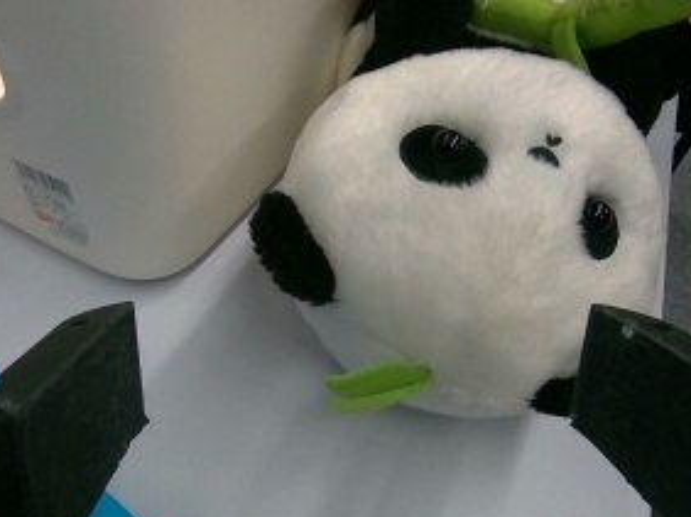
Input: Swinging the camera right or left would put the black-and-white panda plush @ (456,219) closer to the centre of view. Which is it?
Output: right
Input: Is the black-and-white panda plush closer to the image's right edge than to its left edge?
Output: yes
